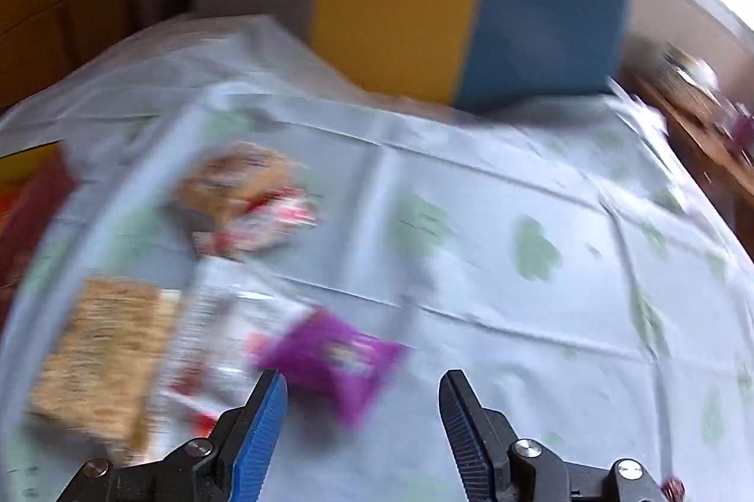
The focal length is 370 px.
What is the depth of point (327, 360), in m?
0.172
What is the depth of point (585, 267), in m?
0.266
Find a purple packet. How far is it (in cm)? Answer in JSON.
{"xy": [325, 354], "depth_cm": 17.4}
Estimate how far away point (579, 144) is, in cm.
59.8
